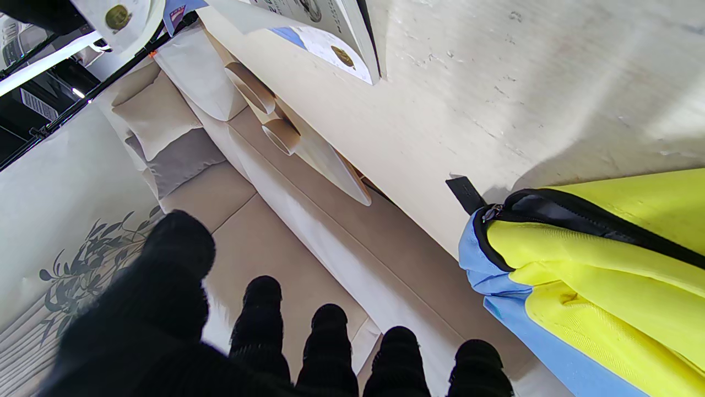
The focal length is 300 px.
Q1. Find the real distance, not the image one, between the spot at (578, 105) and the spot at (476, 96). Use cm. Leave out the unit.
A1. 6.5

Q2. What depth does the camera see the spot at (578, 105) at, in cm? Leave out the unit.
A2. 14.9

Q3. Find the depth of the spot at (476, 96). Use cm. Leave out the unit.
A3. 20.3

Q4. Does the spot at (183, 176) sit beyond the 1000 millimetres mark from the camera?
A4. no

